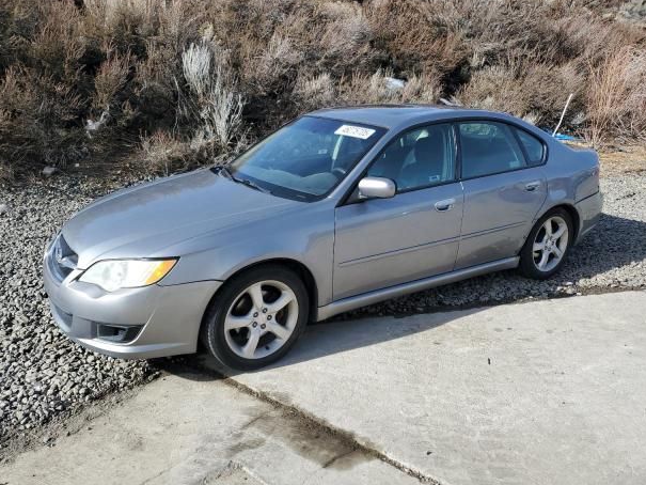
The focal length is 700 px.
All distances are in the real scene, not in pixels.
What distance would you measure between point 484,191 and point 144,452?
310cm

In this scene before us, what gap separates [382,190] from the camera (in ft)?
14.7

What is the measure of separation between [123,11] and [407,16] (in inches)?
247

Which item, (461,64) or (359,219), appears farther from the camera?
(461,64)

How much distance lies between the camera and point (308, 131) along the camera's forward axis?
209 inches

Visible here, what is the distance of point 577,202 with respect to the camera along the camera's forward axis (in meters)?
6.00

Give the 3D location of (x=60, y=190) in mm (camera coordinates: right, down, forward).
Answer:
(-2940, -580, 7779)

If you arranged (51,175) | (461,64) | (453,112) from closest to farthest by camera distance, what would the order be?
(453,112)
(51,175)
(461,64)

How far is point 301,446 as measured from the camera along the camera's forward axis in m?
3.56

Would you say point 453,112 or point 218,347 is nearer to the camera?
point 218,347

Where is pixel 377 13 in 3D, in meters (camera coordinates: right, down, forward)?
(1.12, -4.70, 14.33)

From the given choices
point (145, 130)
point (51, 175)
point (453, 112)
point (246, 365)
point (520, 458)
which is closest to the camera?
point (520, 458)

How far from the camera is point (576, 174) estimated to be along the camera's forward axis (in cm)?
597

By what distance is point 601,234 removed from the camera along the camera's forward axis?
24.1 feet

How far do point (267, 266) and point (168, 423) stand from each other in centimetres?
106

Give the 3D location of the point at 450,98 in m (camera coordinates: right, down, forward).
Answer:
(2.47, -2.80, 13.60)

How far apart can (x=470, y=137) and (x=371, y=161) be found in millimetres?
1049

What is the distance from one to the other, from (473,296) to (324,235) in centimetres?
180

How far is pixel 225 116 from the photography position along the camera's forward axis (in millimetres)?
9489

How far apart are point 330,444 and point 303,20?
1053 centimetres

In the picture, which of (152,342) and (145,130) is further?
(145,130)

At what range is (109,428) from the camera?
3.70m

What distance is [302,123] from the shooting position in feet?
18.0
